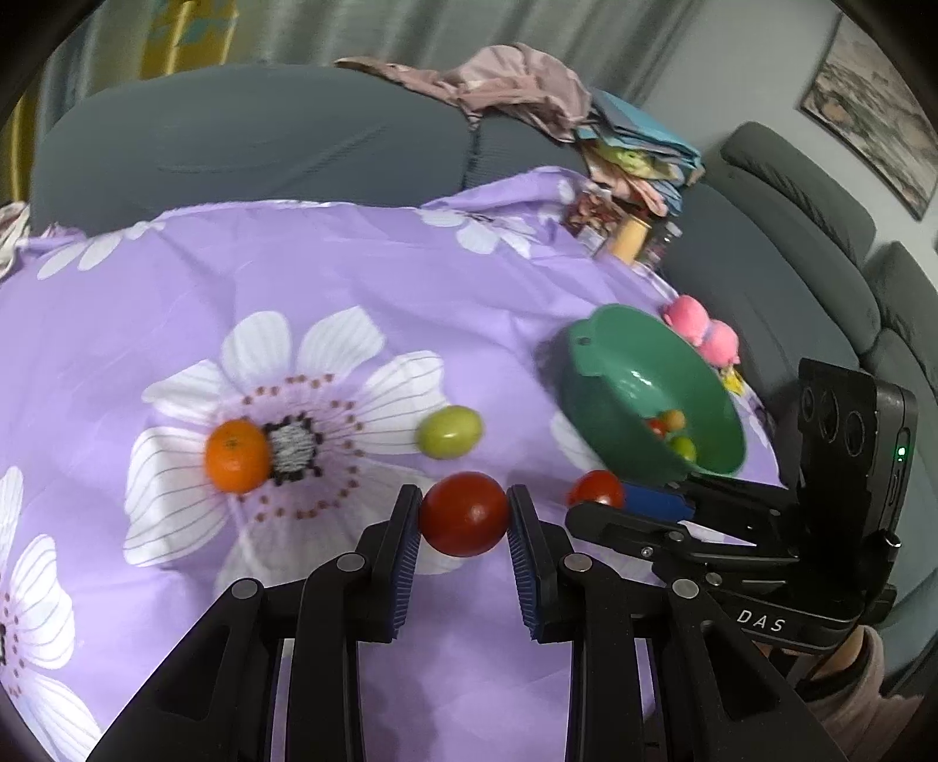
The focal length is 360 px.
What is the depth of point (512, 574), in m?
0.209
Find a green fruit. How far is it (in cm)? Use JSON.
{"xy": [450, 431], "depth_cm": 23.5}
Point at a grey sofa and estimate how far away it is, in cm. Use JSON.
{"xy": [235, 135], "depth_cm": 31.2}
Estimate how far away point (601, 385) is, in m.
0.254
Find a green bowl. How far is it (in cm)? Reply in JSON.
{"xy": [615, 346], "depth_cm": 36.8}
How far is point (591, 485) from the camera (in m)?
0.154
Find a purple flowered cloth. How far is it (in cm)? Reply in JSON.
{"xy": [176, 281], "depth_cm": 23.5}
